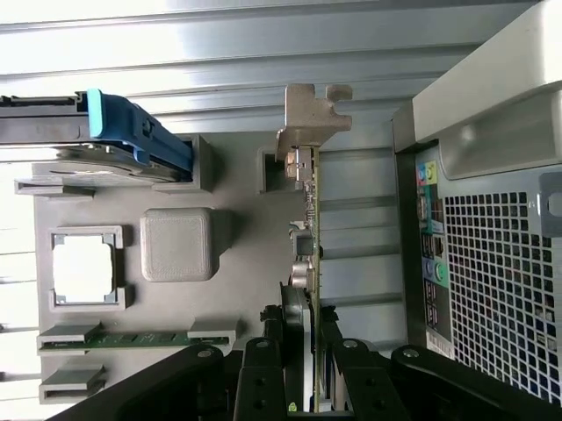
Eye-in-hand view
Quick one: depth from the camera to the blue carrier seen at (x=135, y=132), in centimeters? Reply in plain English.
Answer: 13.1 cm or so.
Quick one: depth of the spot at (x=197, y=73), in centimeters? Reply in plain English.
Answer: 27.8 cm or so.
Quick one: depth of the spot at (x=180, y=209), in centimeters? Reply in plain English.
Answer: 13.6 cm or so.
